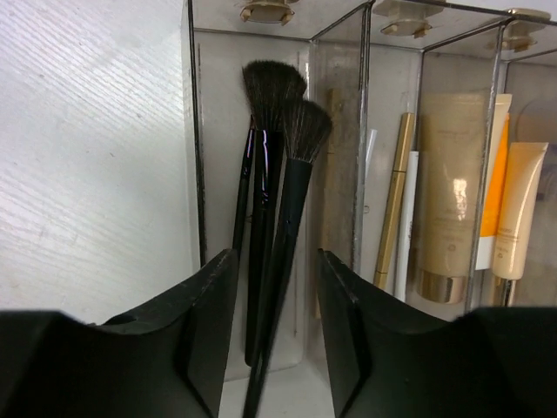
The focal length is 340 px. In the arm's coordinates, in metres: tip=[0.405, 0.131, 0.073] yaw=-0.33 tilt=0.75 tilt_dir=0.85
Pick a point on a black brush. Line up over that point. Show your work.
Black brush: pixel (273, 83)
Spot straight below the gripper: (242, 224)
Error right in the picture ≈ 0.019 m
Error up in the picture ≈ 0.081 m
Picture right, in the arm's axes = (cos(yaw), sin(yaw)) = (cos(-0.33), sin(-0.33)) = (0.946, -0.324)
Picture up, in the arm's axes = (-sin(yaw), cos(yaw)) = (0.324, 0.946)
Move = error right × picture right + error up × picture up = 0.019 × (0.946, -0.324) + 0.081 × (0.324, 0.946) = (0.044, 0.070) m
New position = tip + move = (0.405, 0.131) + (0.044, 0.070) = (0.449, 0.201) m
Length of the move = √(0.044² + 0.070²) = 0.083 m
Lined up before the move (within 0.02 m)? 0.083 ≥ 0.02, so no
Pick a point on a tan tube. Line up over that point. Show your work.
Tan tube: pixel (525, 154)
Spot straight below the gripper: (242, 224)
Error right in the picture ≈ 0.194 m
Error up in the picture ≈ 0.040 m
Picture right, in the arm's axes = (cos(yaw), sin(yaw)) = (cos(-0.33), sin(-0.33)) = (0.946, -0.324)
Picture up, in the arm's axes = (-sin(yaw), cos(yaw)) = (0.324, 0.946)
Move = error right × picture right + error up × picture up = 0.194 × (0.946, -0.324) + 0.040 × (0.324, 0.946) = (0.196, -0.025) m
New position = tip + move = (0.405, 0.131) + (0.196, -0.025) = (0.601, 0.106) m
Length of the move = √(0.196² + (-0.025)²) = 0.198 m
Lined up before the move (within 0.02 m)? 0.198 ≥ 0.02, so no
